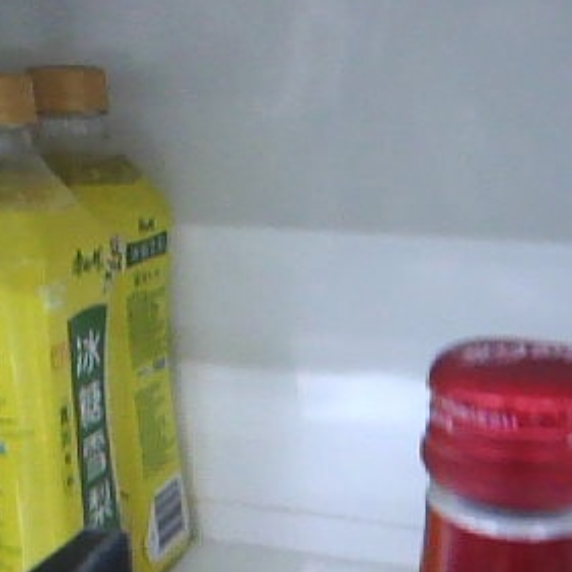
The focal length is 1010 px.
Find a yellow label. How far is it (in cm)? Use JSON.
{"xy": [133, 210], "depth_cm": 41.0}
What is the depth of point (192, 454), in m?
0.469
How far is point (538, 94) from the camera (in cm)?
39.5
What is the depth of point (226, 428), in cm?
46.5
